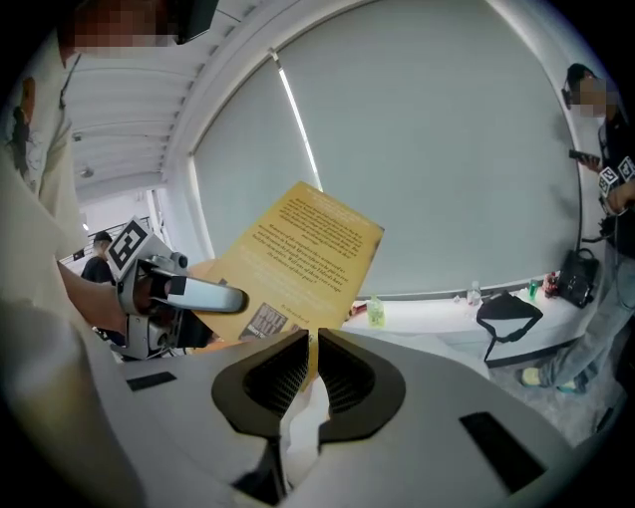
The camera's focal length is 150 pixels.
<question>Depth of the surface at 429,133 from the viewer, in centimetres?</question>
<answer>~52.7 cm</answer>
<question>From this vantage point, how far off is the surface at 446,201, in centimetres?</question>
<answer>~59.9 cm</answer>
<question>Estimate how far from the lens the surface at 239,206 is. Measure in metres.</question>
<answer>~1.259 m</answer>
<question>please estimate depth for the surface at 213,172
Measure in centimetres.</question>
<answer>~131.8 cm</answer>
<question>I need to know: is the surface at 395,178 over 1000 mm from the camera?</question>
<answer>No</answer>
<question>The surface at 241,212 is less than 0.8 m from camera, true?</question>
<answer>No</answer>
